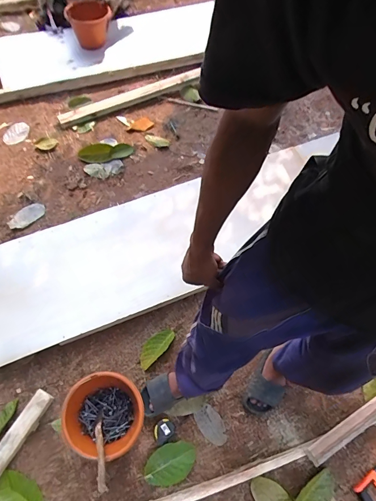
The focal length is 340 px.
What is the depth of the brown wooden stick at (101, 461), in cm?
101.1
